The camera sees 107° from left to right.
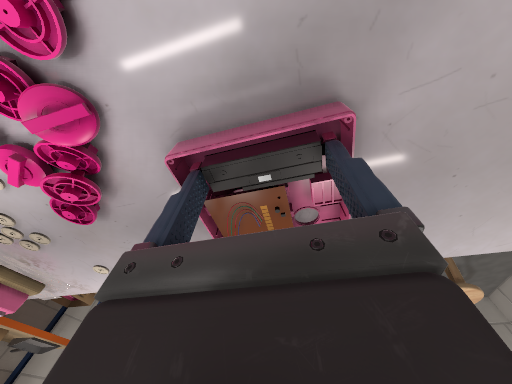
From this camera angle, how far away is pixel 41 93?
124 mm

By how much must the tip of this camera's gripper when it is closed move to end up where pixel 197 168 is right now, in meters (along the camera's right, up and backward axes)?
(-0.053, 0.000, -0.005)

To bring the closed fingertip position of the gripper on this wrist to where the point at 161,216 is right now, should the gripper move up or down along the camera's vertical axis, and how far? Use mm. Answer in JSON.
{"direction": "down", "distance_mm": 35}

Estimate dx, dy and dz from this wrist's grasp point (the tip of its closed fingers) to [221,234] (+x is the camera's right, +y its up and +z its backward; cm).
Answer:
(-4.4, -6.8, -6.2)

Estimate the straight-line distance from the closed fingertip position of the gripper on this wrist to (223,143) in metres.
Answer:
0.04

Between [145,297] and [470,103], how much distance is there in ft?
0.73

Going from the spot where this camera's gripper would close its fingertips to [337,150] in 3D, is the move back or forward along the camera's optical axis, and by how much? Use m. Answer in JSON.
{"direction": "back", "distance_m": 0.030}

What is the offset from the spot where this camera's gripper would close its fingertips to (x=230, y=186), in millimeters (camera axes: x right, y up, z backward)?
(-26, -15, -6)

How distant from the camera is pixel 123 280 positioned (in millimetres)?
70

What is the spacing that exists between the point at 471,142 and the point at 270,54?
0.17 m

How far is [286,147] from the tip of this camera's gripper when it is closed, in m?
0.03

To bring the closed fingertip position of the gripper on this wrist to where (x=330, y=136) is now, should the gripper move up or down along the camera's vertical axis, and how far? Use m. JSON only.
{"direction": "up", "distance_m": 0.021}

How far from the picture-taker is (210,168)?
0.15m

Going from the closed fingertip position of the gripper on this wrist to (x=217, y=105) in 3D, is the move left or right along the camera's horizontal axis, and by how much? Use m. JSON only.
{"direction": "left", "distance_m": 0.033}

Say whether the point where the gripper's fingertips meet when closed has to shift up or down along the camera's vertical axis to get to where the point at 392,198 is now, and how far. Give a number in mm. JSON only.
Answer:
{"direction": "down", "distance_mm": 23}

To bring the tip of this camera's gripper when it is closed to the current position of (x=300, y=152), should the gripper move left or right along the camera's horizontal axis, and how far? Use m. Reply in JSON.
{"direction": "right", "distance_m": 0.028}

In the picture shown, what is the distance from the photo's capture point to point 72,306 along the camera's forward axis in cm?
190.3

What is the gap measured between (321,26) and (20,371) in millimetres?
2949

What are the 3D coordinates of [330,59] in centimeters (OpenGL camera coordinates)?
(4.7, 8.4, -12.1)

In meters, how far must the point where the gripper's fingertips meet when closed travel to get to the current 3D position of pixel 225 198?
0.04
